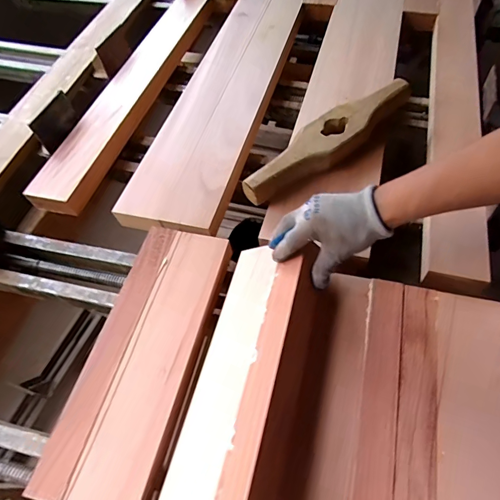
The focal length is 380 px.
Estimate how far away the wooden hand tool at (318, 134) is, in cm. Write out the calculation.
Edges: (245, 195), (409, 85)
Physical size across the line of sight ≈ 36.4 cm
Size in the image = √((409 - 245)² + (195 - 85)²) = 197 px
Depth = focal length × physical size / size in the image = 380 × 36.4 / 197 = 70.2 cm
